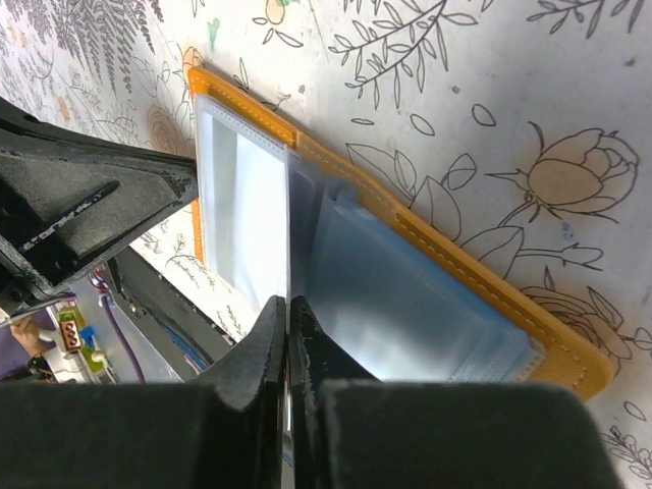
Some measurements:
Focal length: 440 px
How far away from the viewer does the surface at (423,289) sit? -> about 11.7cm
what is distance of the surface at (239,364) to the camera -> about 8.5cm
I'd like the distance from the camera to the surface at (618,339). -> about 9.6cm
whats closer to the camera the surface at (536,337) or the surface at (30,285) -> the surface at (536,337)
